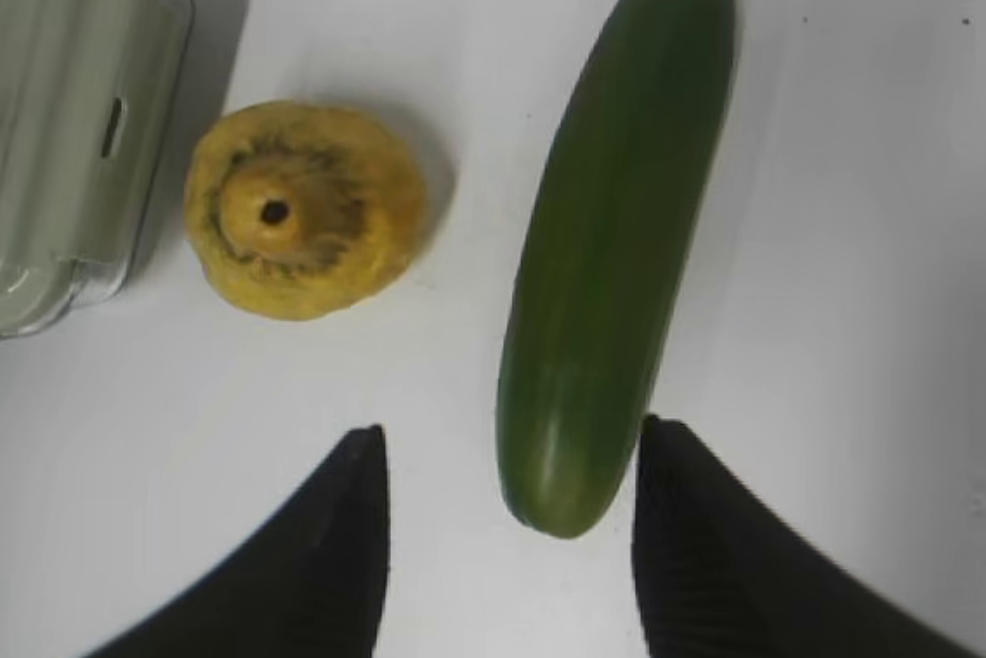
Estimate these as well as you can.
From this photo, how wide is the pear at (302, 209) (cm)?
Best guess: 7.3 cm.
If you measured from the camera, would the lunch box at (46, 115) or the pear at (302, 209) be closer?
That's the pear.
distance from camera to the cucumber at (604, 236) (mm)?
It's about 247 mm away.
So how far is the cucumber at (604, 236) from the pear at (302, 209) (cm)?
Around 8.5 cm, point to point.
